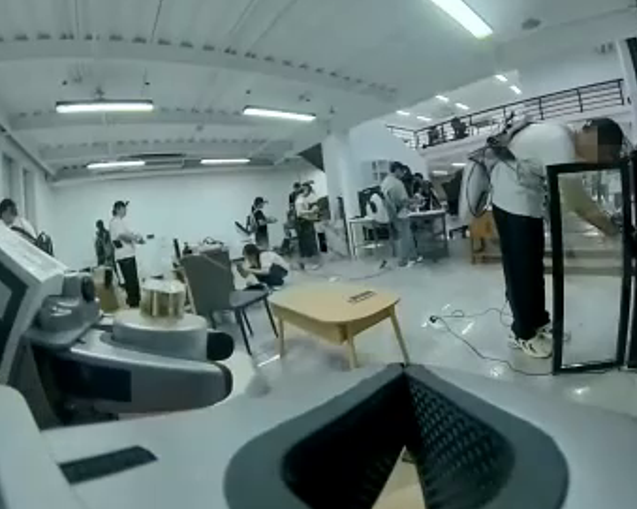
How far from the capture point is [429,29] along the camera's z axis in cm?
247.3

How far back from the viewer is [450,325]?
200.0 cm

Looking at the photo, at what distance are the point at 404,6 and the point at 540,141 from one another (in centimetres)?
223.8

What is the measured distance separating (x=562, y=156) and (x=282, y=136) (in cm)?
551.8

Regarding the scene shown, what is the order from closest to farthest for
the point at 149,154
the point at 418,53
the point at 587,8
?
the point at 587,8
the point at 418,53
the point at 149,154

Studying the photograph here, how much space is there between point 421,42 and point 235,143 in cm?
444.3

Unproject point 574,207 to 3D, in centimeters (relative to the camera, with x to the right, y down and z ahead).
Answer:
(107.7, -19.0, 88.0)

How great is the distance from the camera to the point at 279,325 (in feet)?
7.049

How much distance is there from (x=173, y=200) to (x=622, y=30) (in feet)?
26.411

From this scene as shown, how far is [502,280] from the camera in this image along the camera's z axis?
102.90 inches

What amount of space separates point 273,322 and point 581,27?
15.358 ft

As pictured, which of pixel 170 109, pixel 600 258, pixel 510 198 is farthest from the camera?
pixel 170 109

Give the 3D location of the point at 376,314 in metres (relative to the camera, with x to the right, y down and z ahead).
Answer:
(0.295, 0.321, 1.469)

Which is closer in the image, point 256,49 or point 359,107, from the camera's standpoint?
point 256,49

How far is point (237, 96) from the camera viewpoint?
427.4 cm

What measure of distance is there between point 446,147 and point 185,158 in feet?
18.234

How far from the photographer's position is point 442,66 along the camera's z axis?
3366 mm

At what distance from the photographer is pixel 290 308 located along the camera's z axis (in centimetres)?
176.2

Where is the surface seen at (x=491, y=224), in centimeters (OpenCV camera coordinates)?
(226.8, -38.3, 327.2)

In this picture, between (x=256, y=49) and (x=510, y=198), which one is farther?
(x=256, y=49)

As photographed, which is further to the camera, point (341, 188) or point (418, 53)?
point (341, 188)

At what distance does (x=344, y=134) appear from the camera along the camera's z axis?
17.418 ft

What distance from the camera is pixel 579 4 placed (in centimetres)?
143.4
